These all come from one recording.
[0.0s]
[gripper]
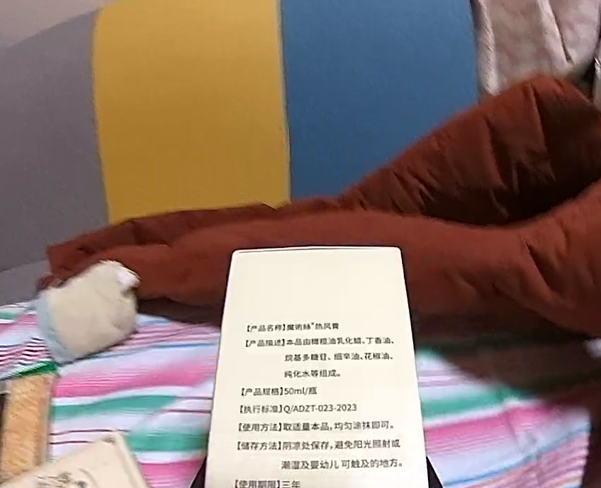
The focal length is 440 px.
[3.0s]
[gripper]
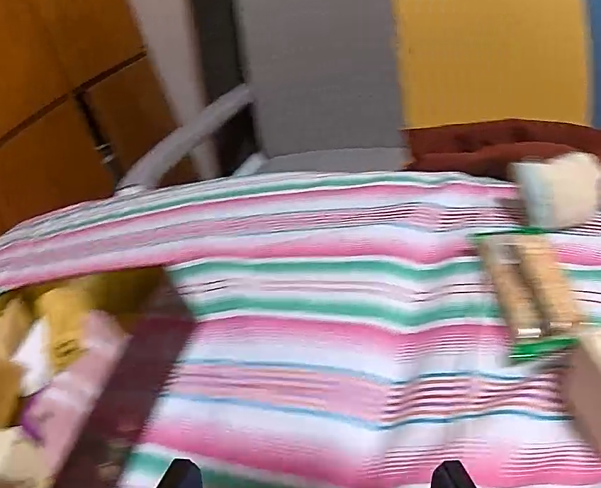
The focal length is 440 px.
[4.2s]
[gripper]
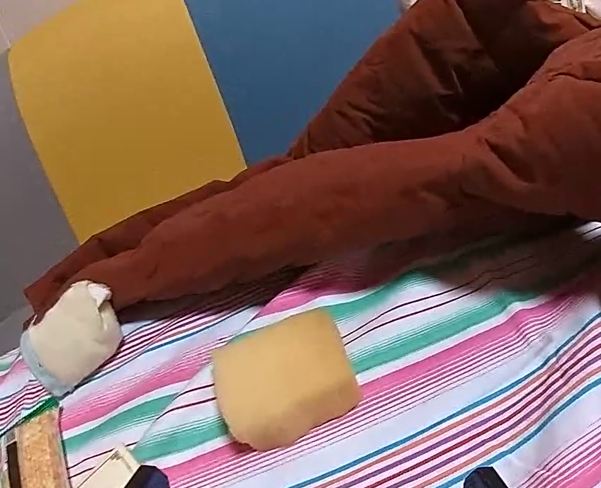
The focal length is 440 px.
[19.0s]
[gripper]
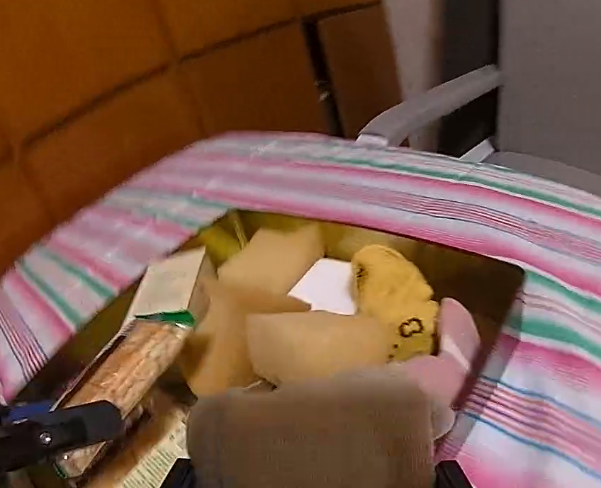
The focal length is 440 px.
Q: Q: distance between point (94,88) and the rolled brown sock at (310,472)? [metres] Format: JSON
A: {"estimate_m": 0.878}
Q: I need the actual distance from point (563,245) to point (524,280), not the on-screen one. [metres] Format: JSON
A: {"estimate_m": 0.126}
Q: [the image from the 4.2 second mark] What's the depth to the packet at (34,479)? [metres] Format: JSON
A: {"estimate_m": 0.191}
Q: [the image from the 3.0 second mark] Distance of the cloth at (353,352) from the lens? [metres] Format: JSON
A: {"estimate_m": 0.263}
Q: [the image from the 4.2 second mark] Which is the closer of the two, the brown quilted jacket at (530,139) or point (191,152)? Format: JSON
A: {"estimate": "brown quilted jacket at (530,139)"}
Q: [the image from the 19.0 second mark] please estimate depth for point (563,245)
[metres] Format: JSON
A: {"estimate_m": 0.317}
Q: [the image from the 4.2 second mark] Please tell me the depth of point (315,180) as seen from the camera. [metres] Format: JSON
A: {"estimate_m": 0.238}
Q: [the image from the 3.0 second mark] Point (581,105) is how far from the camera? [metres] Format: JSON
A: {"estimate_m": 0.710}
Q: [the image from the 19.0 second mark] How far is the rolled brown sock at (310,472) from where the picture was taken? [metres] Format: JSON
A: {"estimate_m": 0.101}
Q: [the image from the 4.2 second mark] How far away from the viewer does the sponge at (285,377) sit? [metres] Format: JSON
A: {"estimate_m": 0.191}
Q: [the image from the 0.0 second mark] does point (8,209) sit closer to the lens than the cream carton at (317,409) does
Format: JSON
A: {"estimate": false}
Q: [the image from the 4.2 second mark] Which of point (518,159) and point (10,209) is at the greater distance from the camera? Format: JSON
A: {"estimate": "point (10,209)"}
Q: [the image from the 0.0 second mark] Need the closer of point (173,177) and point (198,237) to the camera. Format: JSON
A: {"estimate": "point (198,237)"}
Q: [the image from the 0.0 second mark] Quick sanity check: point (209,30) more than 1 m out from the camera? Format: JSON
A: {"estimate": false}
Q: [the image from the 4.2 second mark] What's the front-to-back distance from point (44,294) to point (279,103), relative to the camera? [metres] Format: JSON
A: {"estimate_m": 0.322}
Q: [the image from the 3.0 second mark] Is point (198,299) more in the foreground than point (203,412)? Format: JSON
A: {"estimate": false}
